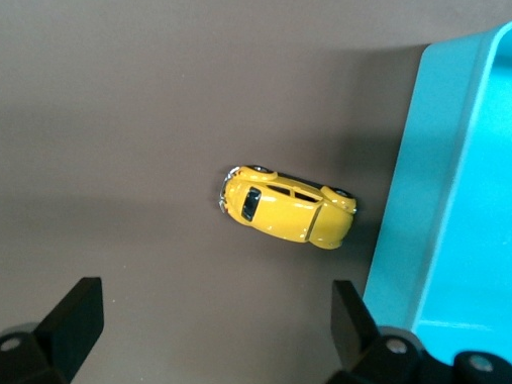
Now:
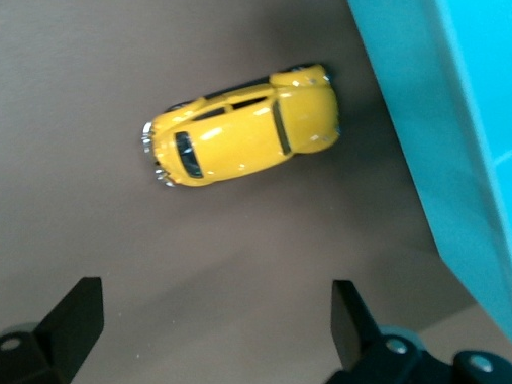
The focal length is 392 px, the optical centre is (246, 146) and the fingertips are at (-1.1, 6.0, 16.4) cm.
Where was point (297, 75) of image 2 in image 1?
[339, 197]
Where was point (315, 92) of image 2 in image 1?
[343, 214]
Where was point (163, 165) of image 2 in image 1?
[227, 196]
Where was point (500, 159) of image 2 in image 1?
[424, 321]
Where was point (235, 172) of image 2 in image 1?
[264, 228]
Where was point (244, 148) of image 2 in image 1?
[282, 219]
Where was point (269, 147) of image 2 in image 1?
[295, 228]
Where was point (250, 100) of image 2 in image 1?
[306, 196]
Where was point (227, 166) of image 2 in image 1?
[263, 222]
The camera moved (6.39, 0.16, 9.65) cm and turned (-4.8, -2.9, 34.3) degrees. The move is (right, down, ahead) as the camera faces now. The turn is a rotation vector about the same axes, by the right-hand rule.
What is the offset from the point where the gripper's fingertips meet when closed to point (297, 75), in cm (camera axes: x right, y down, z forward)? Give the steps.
Same point in image 1: (339, 197)
Lens distortion: small
Without the rotation = (339, 197) rotated by (4.8, 2.9, -34.3) degrees = (362, 99)
Disparity in x = 362 - 297 = 65 px
Pixels from centre = 362 - 246 = 116 px
Depth = (focal length * move right - pixels from centre * move ahead) / disparity = (392 * 6.39 - 116 * 9.65) / 65 = (2504.88 - 1119.4) / 65 = 1385.48 / 65 = 21.3 cm
Right of the camera = (x - centre x) * depth / focal length = (297 - 246) * 21.3 / 392 = 2.8 cm
Down from the camera = (y - centre y) * depth / focal length = (75 - 146) * 21.3 / 392 = -3.9 cm
Offset = (right, down, depth) - fingertips = (2.8, -3.9, 21.3) - (-1.1, 6.0, 16.4) = (3.9, -9.9, 4.9) cm
Would closing now pinch that exact spot? no
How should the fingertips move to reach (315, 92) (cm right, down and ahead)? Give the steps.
Same point in image 1: (343, 214)
Lens distortion: small
Without the rotation = (343, 214) rotated by (4.8, 2.9, -34.3) degrees = (375, 111)
Disparity in x = 375 - 315 = 60 px
Pixels from centre = 375 - 246 = 129 px
Depth = (focal length * move right - pixels from centre * move ahead) / disparity = (392 * 6.39 - 129 * 9.65) / 60 = (2504.88 - 1244.85) / 60 = 1260.03 / 60 = 21.0 cm
Right of the camera = (x - centre x) * depth / focal length = (315 - 246) * 21.0 / 392 = 3.7 cm
Down from the camera = (y - centre y) * depth / focal length = (92 - 146) * 21.0 / 392 = -2.9 cm
Offset = (right, down, depth) - fingertips = (3.7, -2.9, 21.0) - (-1.1, 6.0, 16.4) = (4.8, -8.9, 4.6) cm
Would closing now pinch that exact spot? no
